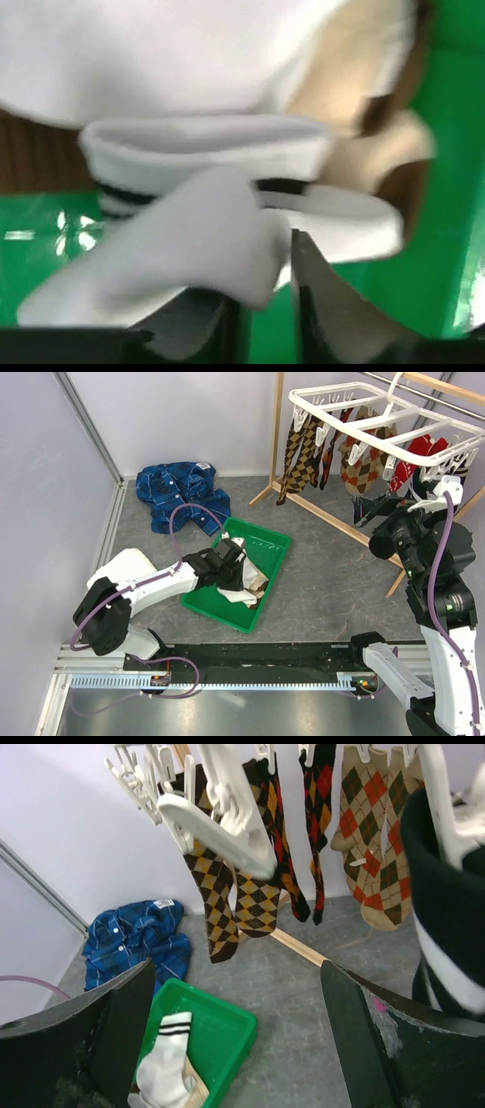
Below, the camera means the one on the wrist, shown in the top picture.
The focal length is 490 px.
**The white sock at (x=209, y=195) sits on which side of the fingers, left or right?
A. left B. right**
A

